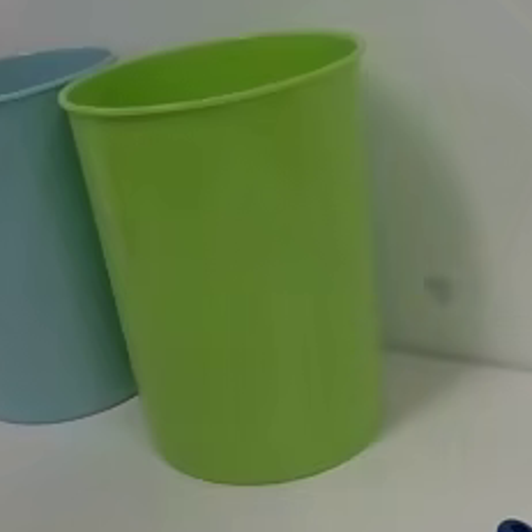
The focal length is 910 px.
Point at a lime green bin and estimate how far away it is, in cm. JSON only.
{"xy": [233, 219], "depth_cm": 44.5}
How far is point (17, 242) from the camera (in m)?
0.556
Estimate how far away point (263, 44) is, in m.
0.549
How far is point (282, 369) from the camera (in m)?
0.484
